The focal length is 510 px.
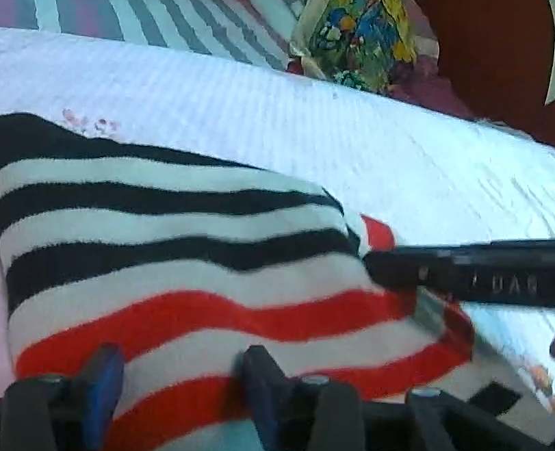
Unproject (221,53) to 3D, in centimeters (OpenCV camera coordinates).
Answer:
(-12.5, -41.2, 116.5)

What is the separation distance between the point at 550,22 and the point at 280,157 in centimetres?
142.8

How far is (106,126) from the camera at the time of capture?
293mm

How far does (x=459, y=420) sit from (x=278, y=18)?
58.40 inches

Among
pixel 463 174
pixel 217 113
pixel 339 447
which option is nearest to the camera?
pixel 339 447

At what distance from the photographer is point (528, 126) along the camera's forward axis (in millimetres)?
1423

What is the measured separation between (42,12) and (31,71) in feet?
2.796

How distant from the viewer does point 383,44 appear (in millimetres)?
1369

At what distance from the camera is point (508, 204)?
49.8 centimetres

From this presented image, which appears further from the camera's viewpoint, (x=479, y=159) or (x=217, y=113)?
(x=479, y=159)

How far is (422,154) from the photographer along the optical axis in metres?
0.475

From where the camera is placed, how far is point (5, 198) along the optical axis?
175 mm

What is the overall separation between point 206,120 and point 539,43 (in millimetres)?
1442

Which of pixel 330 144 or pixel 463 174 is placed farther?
pixel 463 174

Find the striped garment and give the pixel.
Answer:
(170, 267)

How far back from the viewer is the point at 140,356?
0.138m

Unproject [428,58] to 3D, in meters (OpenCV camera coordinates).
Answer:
(0.478, -0.507, 1.457)

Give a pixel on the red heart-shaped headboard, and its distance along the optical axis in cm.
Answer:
(491, 42), 150.7 cm

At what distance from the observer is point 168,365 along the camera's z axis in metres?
0.138
